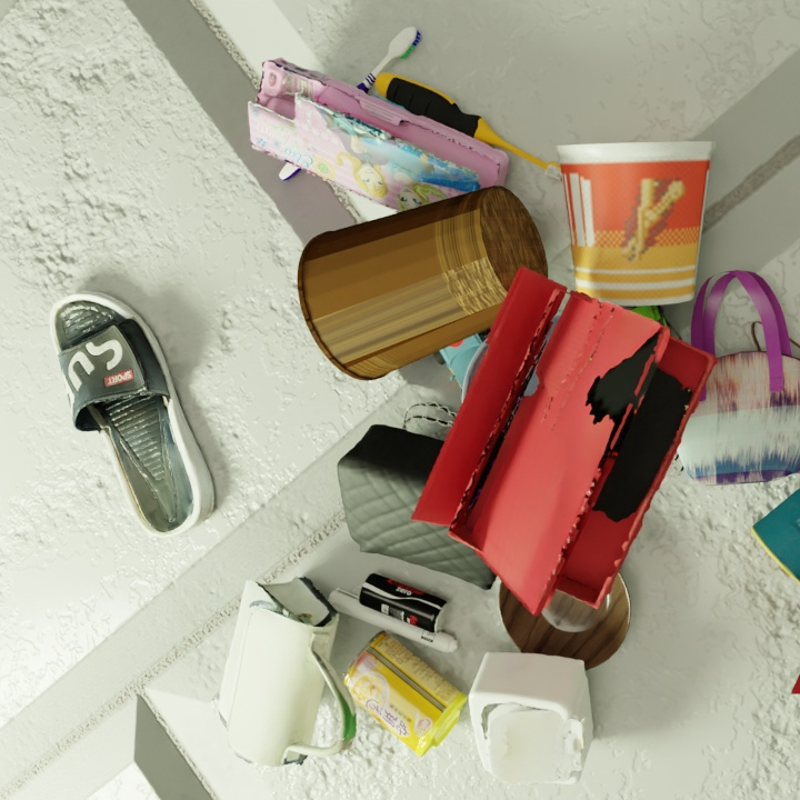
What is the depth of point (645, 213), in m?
0.752
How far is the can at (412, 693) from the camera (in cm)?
93.4
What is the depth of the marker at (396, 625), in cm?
95.8
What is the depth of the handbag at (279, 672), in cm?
91.8
